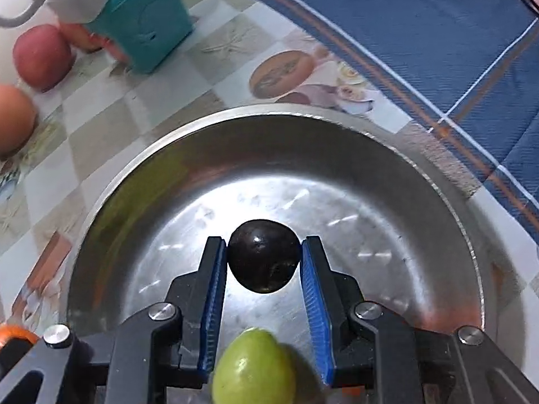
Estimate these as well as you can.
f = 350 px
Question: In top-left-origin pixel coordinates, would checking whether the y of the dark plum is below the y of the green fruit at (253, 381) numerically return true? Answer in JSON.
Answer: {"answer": "yes"}

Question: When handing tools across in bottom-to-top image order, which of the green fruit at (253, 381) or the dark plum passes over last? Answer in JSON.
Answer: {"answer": "the dark plum"}

